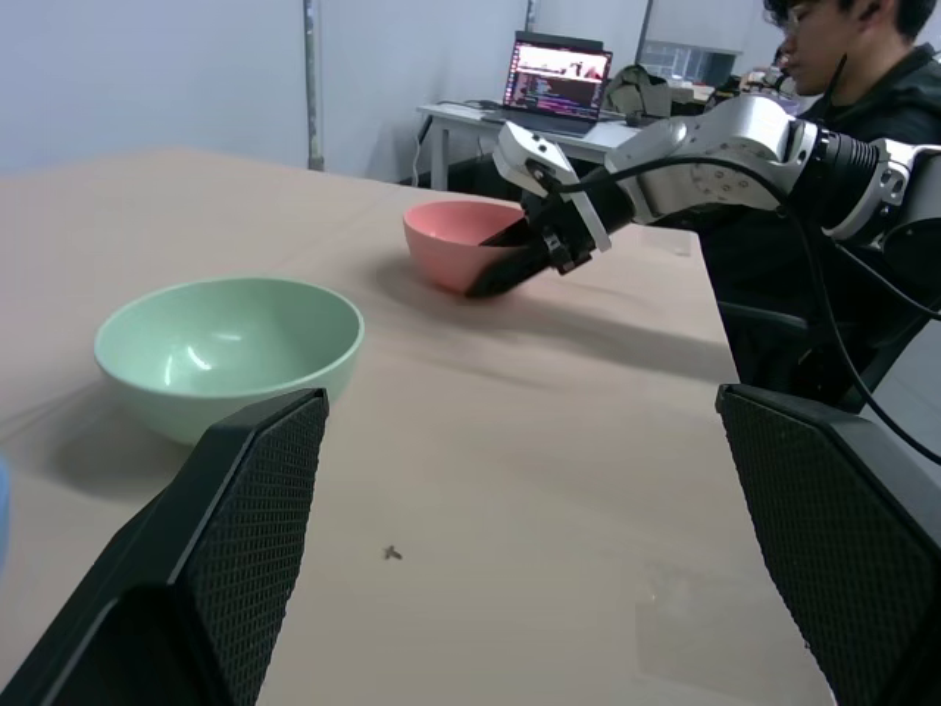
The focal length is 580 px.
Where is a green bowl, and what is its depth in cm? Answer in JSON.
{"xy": [230, 349], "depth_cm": 35.5}
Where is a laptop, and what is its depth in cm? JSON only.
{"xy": [557, 77], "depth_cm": 156.1}
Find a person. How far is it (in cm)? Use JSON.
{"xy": [852, 88], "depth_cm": 89.3}
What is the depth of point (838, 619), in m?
0.07
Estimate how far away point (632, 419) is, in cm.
35.5
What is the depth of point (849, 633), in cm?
6.8
